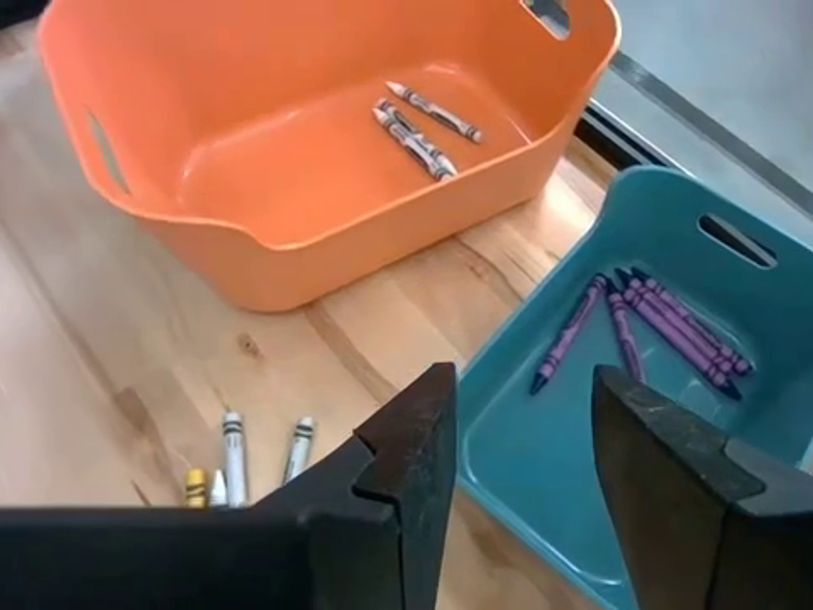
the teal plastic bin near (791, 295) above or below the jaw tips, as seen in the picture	Above.
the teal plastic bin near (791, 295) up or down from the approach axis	Down.
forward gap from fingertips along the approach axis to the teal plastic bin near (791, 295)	0.183m.
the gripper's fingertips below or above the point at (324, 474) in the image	Above.
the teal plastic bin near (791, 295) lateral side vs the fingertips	Right.
